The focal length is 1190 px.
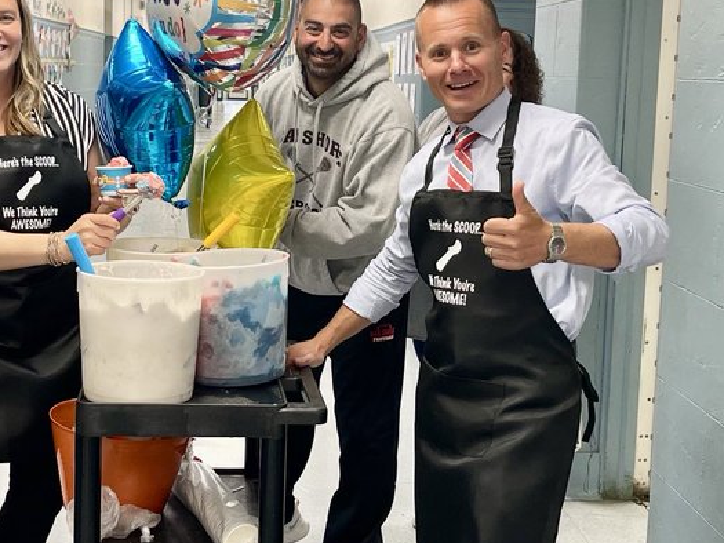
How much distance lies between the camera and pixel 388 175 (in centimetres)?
296

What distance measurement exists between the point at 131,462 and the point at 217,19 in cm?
89

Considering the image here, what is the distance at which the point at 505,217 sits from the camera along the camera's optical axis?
2.07m

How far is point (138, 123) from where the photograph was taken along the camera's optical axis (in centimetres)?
239

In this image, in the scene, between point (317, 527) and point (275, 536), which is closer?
point (275, 536)

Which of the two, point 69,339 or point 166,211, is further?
point 166,211

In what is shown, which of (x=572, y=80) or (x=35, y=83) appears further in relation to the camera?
(x=572, y=80)

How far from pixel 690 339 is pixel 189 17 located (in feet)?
4.87

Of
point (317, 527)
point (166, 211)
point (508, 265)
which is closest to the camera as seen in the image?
point (508, 265)

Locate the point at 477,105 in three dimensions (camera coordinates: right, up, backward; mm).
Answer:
(208, 302, -2172)

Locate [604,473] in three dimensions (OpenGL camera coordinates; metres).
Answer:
(0.85, -0.71, -4.35)

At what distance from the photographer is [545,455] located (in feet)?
6.83

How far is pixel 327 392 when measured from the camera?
463 centimetres

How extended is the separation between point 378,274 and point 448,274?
0.96 feet

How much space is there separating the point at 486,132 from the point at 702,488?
1.24 metres

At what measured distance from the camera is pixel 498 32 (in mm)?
2160

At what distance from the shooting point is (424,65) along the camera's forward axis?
85.2 inches

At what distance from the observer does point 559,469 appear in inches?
82.7

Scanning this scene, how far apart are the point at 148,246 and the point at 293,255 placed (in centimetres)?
79

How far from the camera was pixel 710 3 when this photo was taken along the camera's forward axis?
9.46ft

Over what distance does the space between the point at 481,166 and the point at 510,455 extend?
0.51m

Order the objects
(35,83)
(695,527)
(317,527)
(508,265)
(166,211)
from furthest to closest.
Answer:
(166,211) → (317,527) → (695,527) → (35,83) → (508,265)

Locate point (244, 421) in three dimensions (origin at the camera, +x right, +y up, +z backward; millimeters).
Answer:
(-207, -262, -2100)
